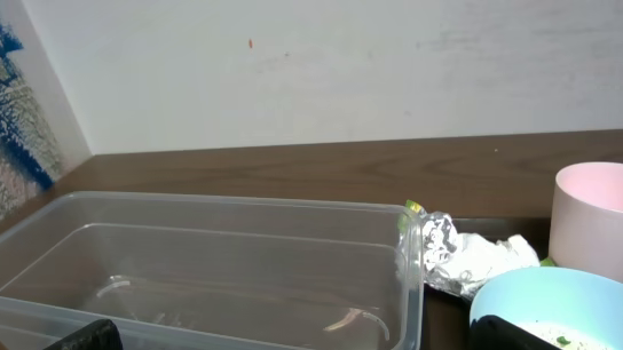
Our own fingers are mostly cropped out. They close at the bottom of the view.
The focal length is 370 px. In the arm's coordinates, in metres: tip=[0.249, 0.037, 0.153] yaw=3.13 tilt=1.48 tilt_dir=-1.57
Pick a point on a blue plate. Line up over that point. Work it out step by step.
Blue plate: at (569, 297)
Where the gripper would land: below the image
Gap right in the image ≈ 0.175 m
Gap up in the image ≈ 0.119 m
Image right, in the arm's axes = (cos(yaw), sin(yaw)) = (cos(3.13), sin(3.13)) = (-1.000, 0.012)
Image up, in the arm's axes = (-sin(yaw), cos(yaw)) = (-0.012, -1.000)
Move = gap right × image right + gap up × image up = 0.175 × (-1.000, 0.012) + 0.119 × (-0.012, -1.000) = (-0.176, -0.117) m
Target = tip + move = (0.249, 0.037) + (-0.176, -0.117) = (0.073, -0.080) m
Distance to move = √((-0.176)² + (-0.117)²) = 0.211 m
Lined up before moving (within 0.02 m)? 0.211 ≥ 0.02, so no
